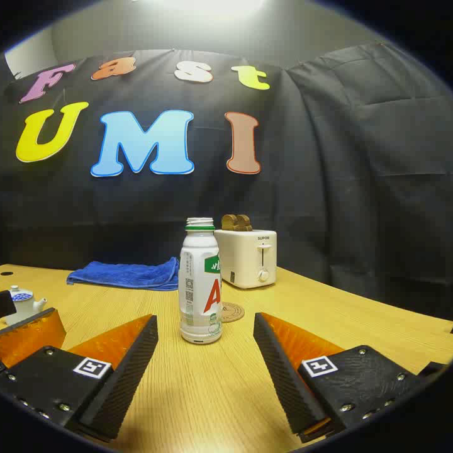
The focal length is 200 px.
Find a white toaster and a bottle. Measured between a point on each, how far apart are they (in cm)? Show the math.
White toaster: pixel (246, 247), depth ≈ 48.1 cm
Bottle: pixel (199, 263), depth ≈ 25.2 cm
Gap in the image plane ≈ 10.8 cm
Depth gap = 48.1 − 25.2 = 22.9 cm
Straight-line distance = √(gap in the image plane² + depth gap²) = √(10.8² + 22.9²) = 25.3 cm
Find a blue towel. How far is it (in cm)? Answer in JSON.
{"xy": [126, 275], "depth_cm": 52.5}
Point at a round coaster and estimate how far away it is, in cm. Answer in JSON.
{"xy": [233, 312], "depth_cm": 34.8}
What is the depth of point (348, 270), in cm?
61.2
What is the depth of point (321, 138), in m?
0.634
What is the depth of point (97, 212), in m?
0.608
